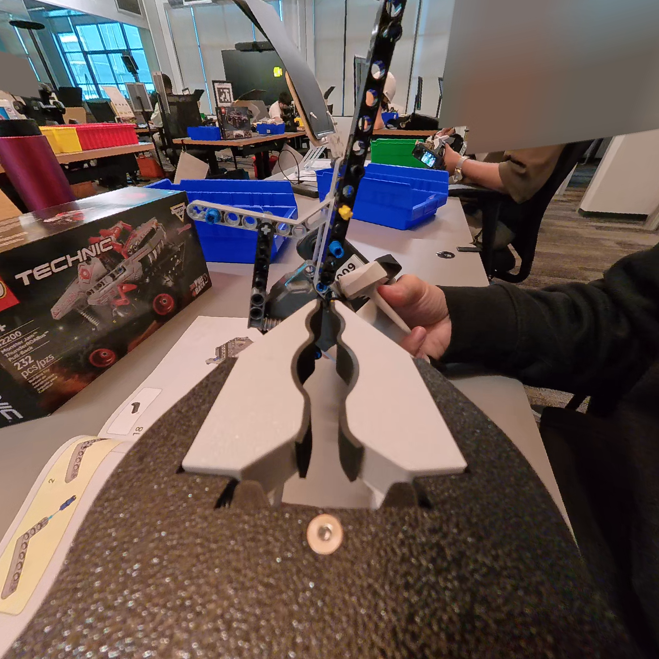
the black beam at <371, 92> distance from viewpoint	113 mm.
the spot at <604, 232> observed depth	2777 mm.
more distant of the instruction booklet at <190, 348> / the desk at <412, 258>	The desk.
distance from camera to the lego assembly at <318, 258>	146 mm.
depth reading for the spot at <174, 150>	3180 mm.
